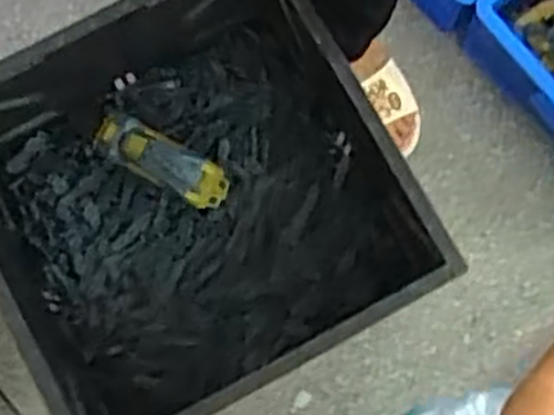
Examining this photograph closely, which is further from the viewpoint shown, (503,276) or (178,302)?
(503,276)

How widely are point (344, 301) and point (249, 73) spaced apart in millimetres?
308

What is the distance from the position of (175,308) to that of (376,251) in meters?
0.250

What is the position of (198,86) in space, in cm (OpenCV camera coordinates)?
(-9.7, -14.9, 108.3)

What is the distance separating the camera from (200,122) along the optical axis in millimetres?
1079

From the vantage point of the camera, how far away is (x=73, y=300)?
106.9cm

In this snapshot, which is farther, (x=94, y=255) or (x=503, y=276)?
(x=503, y=276)

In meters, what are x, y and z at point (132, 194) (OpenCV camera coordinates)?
(-0.176, -0.016, 1.077)

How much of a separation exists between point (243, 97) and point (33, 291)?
34.5cm

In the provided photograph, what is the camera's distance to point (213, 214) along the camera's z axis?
1069 mm

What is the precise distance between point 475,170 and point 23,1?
0.676m

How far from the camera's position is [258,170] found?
3.503ft

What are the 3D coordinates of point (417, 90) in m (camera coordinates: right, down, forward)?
(0.196, -0.163, 1.226)

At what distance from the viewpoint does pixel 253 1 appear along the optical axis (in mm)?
1106

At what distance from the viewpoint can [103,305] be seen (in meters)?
1.065

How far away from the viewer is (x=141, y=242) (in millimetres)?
1063

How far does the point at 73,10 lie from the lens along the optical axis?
1.241 meters

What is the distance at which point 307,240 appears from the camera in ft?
3.469

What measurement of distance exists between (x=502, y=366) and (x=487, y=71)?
1.328 feet

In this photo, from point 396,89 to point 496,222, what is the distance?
22.5 centimetres
